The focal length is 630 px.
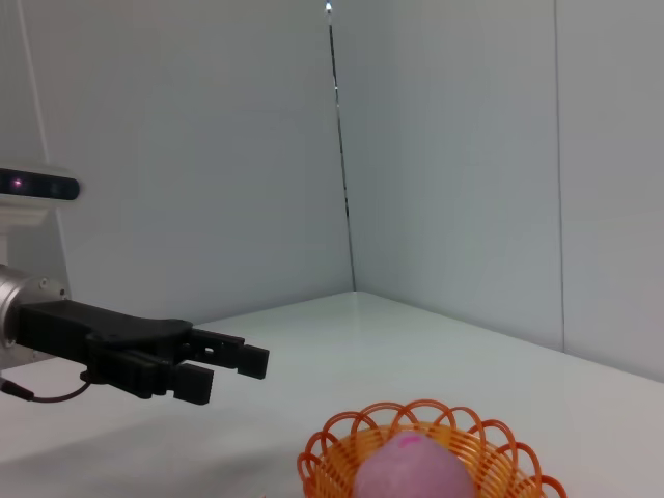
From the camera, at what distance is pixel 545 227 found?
61.6 cm

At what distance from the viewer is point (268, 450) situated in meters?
0.47

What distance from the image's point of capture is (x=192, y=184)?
2.724ft

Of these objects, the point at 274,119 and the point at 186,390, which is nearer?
the point at 186,390

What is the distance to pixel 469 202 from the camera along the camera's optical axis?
0.70 m

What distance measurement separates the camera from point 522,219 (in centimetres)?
64.0

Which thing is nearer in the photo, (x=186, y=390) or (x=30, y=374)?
(x=186, y=390)

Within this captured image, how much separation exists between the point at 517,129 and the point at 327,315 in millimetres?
348

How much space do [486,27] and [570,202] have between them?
0.648 ft

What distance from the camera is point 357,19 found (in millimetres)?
825

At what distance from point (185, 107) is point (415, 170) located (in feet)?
1.01

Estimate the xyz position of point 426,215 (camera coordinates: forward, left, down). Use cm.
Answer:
(77.5, -10.9, -4.4)

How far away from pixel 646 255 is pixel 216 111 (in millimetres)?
549

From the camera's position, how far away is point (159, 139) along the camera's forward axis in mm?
803

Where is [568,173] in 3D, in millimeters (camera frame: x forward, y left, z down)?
(580, -210, -71)

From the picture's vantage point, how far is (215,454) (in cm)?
47.5

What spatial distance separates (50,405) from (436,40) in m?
0.55

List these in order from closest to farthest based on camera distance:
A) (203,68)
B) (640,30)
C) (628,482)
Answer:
(628,482), (640,30), (203,68)

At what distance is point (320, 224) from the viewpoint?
0.92m

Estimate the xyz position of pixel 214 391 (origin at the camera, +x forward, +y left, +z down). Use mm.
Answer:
(600, 118, 134)

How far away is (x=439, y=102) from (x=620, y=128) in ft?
0.77

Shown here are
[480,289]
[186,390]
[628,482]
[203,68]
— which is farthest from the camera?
[203,68]

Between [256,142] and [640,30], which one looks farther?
[256,142]
